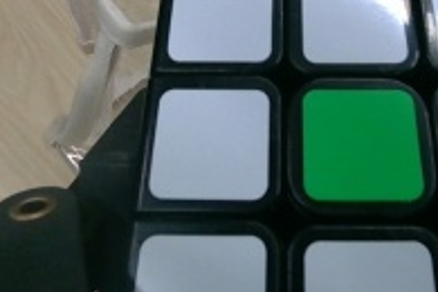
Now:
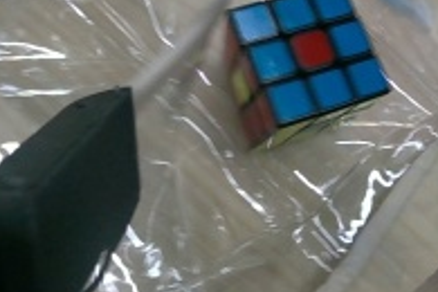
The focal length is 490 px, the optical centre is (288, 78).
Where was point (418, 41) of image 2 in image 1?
out of view
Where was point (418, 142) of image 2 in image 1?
out of view
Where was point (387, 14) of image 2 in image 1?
hidden
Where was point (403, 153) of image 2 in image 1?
out of view
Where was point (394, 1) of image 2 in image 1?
hidden
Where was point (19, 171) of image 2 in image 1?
on the gripper
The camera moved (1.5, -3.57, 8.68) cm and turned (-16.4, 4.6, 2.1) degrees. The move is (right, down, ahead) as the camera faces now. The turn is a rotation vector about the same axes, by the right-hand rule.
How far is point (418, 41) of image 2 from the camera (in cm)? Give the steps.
Match in image 1: out of view, so can't triangulate
Depth: about 28.8 cm
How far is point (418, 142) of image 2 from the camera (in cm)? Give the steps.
Match in image 1: out of view, so can't triangulate
Depth: about 27.2 cm
